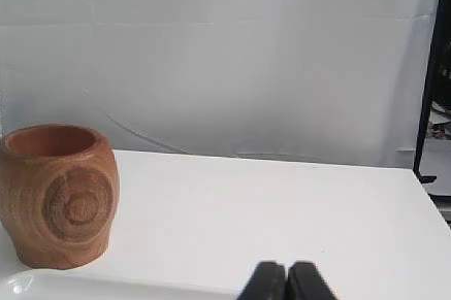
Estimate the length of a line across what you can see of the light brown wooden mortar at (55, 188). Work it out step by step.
Physical size ≈ 13.5 cm
Edges: (55, 124), (55, 268)
Size in pixels = 268 - 124 = 144 px
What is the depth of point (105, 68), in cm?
75.7
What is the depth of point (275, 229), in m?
0.560
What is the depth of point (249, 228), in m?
0.557
